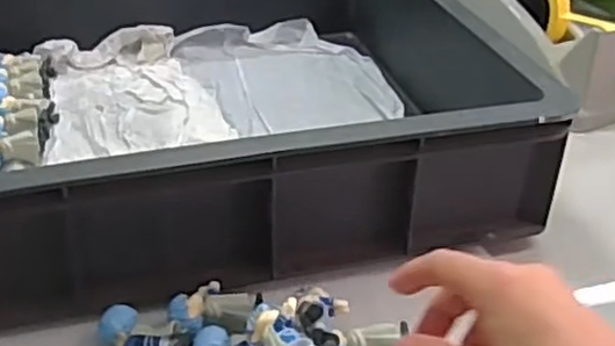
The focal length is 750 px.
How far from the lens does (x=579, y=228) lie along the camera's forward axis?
62.0 centimetres

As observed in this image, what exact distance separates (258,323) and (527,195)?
0.817ft

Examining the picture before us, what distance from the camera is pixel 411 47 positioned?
753mm

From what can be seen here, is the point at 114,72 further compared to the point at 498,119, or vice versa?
the point at 114,72

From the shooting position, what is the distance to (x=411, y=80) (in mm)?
773

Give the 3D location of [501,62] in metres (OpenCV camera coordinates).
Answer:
(0.151, -0.088, 0.600)

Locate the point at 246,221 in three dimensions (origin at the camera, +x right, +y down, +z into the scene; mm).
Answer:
(-42, 31, 508)

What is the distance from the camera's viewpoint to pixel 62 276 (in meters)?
0.484

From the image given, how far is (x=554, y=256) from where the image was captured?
0.601 meters

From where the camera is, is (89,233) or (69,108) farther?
(69,108)

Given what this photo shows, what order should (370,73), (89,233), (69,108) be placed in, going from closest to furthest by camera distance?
1. (89,233)
2. (69,108)
3. (370,73)

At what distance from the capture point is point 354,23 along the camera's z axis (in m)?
0.853

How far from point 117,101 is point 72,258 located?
10.87 inches

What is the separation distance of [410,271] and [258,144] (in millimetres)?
142

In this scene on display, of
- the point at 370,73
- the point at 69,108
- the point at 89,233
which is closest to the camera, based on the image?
the point at 89,233

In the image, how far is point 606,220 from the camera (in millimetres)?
629

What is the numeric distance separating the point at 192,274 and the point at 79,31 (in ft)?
1.246

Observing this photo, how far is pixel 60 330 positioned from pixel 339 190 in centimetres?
21.6

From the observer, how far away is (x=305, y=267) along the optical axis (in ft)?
1.812

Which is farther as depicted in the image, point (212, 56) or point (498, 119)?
point (212, 56)

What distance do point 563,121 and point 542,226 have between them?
10.0cm

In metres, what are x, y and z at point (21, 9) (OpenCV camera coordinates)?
(-0.306, -0.174, 0.763)

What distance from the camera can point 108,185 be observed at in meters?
0.464
